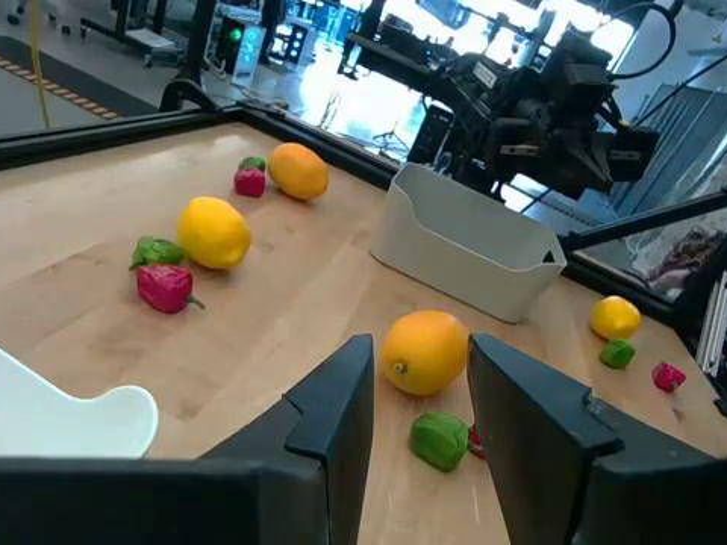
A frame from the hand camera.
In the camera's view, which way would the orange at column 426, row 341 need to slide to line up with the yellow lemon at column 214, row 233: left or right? left
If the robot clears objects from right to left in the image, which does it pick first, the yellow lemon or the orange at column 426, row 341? the orange
